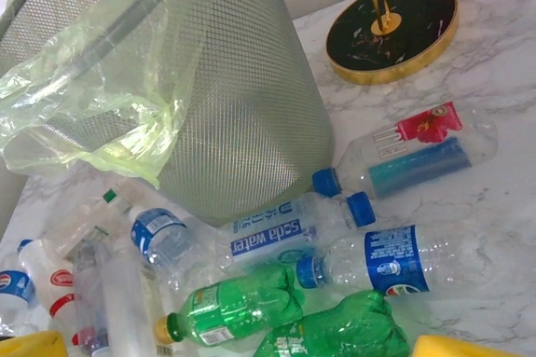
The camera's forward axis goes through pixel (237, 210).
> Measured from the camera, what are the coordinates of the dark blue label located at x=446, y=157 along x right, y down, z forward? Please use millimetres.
[188, -49, 329]
